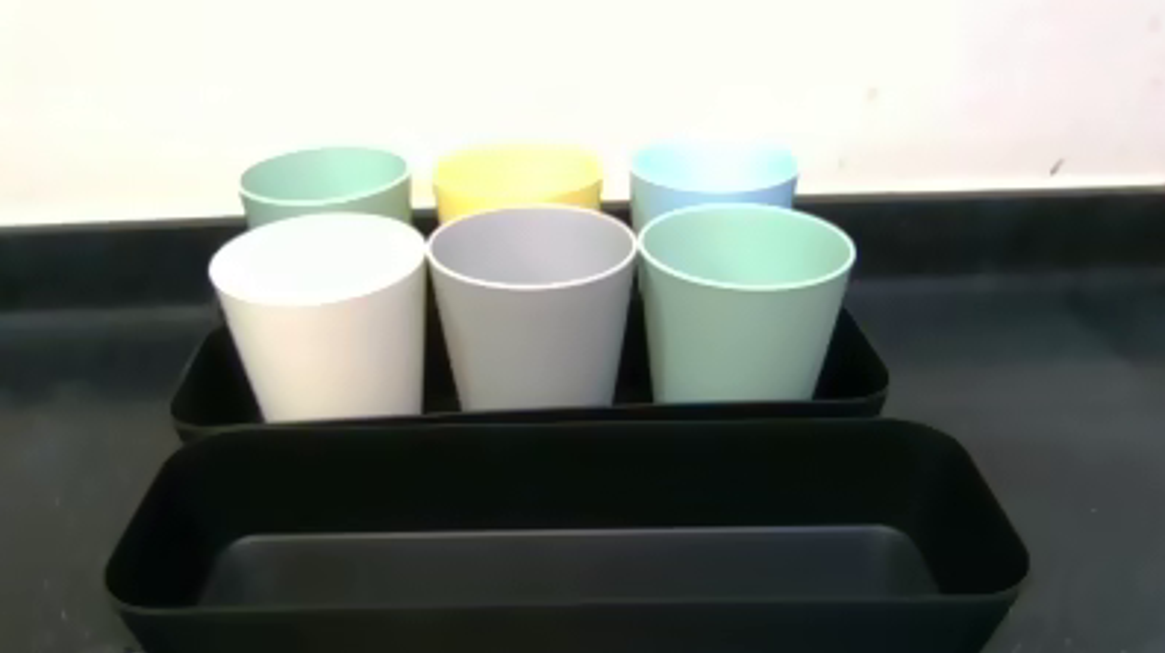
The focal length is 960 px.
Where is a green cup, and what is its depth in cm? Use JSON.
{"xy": [766, 322], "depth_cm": 32.3}
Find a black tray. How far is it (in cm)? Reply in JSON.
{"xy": [569, 557], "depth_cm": 32.6}
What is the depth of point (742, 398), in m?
0.342
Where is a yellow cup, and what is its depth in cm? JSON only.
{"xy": [542, 163], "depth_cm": 41.9}
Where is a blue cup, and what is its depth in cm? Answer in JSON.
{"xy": [686, 175], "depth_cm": 42.2}
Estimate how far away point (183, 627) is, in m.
0.254
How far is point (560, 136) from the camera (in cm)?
46.0
